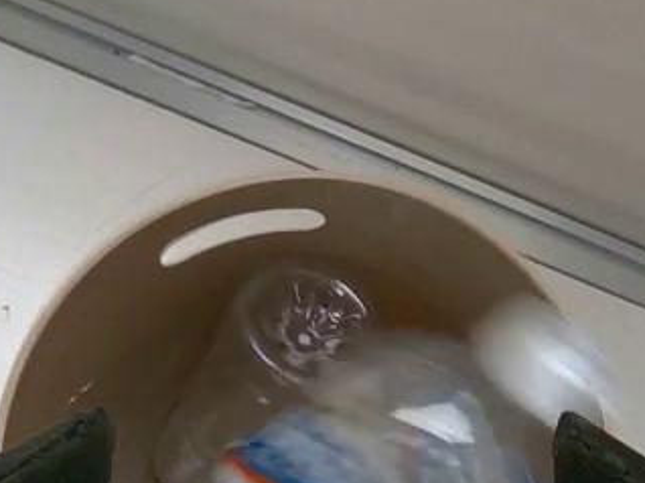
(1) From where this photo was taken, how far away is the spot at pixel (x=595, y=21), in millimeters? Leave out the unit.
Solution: 396
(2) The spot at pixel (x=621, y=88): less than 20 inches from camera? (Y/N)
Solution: Y.
